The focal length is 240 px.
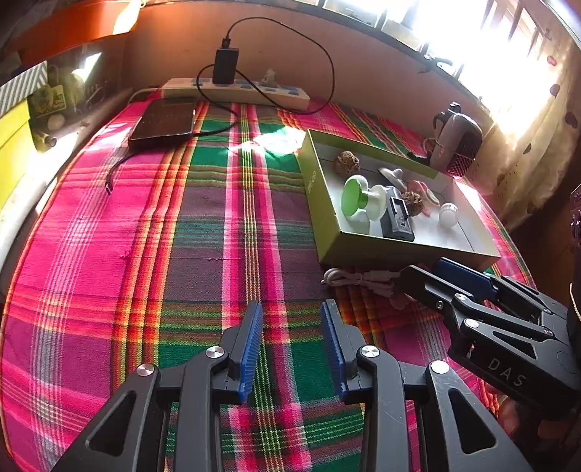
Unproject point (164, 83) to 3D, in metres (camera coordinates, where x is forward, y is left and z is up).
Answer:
(0.370, 0.267, 0.329)

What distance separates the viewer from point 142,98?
0.299m

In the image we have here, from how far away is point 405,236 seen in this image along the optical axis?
189mm

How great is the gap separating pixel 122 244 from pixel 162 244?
0.032 metres

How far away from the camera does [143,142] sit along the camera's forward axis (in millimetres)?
199

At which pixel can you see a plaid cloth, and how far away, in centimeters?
(215, 236), 16.1 centimeters

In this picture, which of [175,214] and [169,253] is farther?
[175,214]

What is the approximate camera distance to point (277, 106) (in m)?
0.357

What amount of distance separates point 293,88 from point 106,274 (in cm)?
42.4

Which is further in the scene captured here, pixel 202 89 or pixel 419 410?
pixel 202 89

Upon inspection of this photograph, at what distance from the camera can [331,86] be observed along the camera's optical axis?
453 millimetres

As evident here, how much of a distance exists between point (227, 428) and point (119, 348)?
0.241ft

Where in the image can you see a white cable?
(363, 280)

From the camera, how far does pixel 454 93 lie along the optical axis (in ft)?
1.473

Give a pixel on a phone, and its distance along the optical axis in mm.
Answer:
(163, 122), 228 mm

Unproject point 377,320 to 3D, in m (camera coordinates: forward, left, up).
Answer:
(0.149, -0.061, -0.059)

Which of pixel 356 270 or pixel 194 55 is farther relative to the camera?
pixel 194 55

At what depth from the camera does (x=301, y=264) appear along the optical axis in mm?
164

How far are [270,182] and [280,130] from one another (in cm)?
12.0

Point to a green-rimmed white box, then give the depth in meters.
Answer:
(321, 202), 0.174 meters

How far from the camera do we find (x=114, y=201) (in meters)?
0.155
